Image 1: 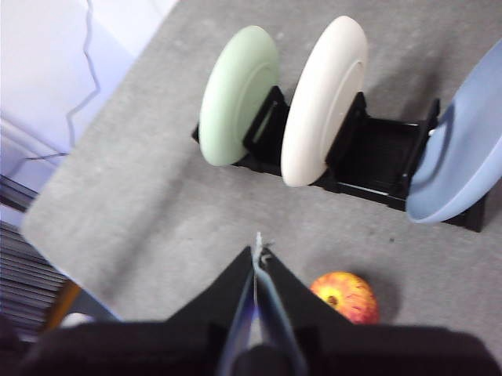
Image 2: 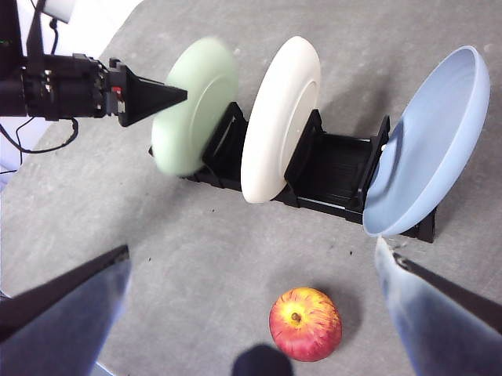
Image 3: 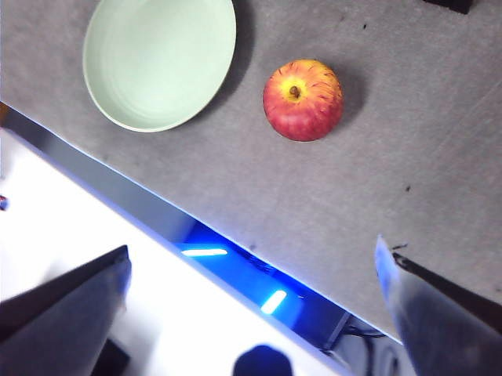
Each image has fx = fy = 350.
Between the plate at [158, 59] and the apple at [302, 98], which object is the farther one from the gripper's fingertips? plate
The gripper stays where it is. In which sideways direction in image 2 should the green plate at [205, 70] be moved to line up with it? right
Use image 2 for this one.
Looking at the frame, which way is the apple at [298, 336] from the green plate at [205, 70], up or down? down
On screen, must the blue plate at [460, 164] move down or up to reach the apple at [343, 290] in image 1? down
